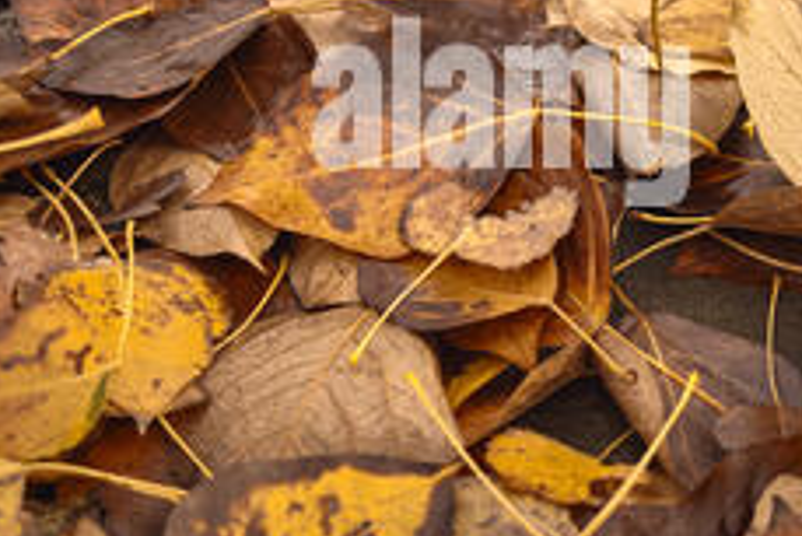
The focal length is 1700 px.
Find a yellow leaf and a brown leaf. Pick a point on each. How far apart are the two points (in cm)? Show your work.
Yellow leaf: pixel (78, 359), depth ≈ 32.6 cm
Brown leaf: pixel (320, 394), depth ≈ 33.0 cm
Difference across the image ≈ 4.7 cm
Depth difference = 33.0 − 32.6 = 0.4 cm
Total distance = √(difference across the image² + depth difference²) = √(4.7² + 0.4²) = 4.7 cm
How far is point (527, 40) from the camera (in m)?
0.377
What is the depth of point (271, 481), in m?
0.310
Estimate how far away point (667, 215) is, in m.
0.367
